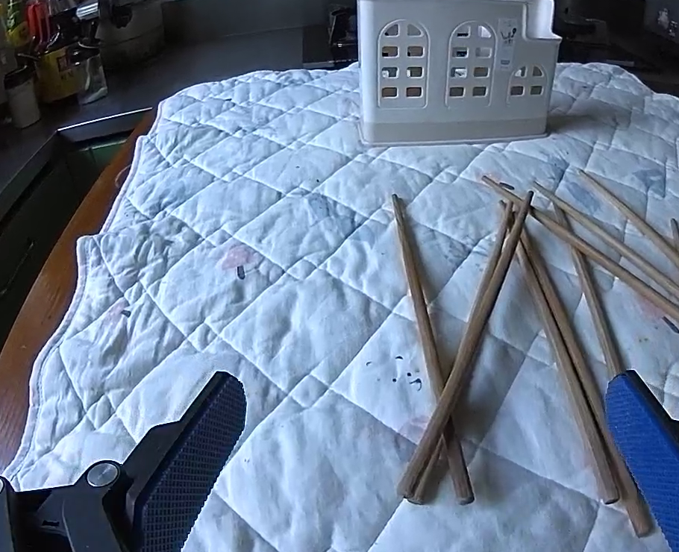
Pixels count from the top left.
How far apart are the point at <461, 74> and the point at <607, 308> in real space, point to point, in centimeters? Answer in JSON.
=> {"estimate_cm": 24.0}
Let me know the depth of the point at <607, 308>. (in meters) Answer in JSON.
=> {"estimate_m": 0.275}
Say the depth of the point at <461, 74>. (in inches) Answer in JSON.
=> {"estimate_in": 14.7}
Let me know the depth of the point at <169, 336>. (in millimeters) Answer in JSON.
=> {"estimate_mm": 252}
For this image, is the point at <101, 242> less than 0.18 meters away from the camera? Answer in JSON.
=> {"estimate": false}
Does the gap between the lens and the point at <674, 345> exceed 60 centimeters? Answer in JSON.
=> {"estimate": false}
